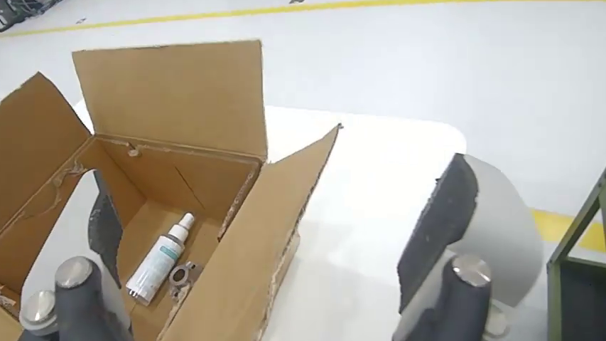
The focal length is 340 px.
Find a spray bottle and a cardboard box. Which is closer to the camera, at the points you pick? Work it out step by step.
Spray bottle: at (166, 251), depth ≈ 47.9 cm
Cardboard box: at (179, 121), depth ≈ 40.9 cm
Depths: 40.9 < 47.9
Closer: cardboard box
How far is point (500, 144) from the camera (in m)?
1.210
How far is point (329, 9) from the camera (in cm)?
226.2
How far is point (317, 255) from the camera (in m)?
0.447
